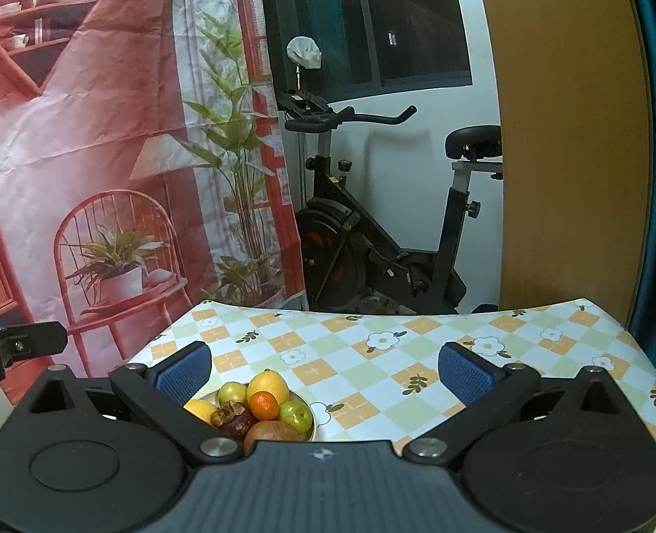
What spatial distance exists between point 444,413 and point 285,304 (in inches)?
43.22

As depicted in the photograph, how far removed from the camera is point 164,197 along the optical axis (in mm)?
1021

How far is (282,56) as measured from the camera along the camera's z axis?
5.515 ft

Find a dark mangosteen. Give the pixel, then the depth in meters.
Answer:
(236,420), 0.380 meters

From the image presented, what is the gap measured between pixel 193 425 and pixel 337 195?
136.9 cm

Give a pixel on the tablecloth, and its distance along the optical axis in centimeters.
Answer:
[373, 349], 58.9 centimeters

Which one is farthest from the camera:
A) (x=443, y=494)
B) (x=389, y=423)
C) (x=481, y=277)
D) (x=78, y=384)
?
(x=481, y=277)

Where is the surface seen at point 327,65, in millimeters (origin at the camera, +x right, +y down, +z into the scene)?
(-1, -1077, 1699)

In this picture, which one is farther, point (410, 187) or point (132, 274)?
point (410, 187)

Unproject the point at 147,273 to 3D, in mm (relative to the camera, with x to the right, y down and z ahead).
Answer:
(-566, 24, 1017)

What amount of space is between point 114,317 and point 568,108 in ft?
4.171

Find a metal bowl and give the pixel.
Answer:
(308, 436)

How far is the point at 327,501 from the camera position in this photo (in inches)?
1.76

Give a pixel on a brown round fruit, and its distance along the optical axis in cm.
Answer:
(273, 432), 35.6 cm

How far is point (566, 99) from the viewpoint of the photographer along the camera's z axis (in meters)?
0.492

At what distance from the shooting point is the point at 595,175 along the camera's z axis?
19.92 inches

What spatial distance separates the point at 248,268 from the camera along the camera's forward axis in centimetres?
130.0

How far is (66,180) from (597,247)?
50.71 inches

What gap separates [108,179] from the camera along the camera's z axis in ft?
2.859

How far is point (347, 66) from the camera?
1.631 meters

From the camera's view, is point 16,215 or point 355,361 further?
point 16,215

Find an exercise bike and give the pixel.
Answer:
(373, 239)
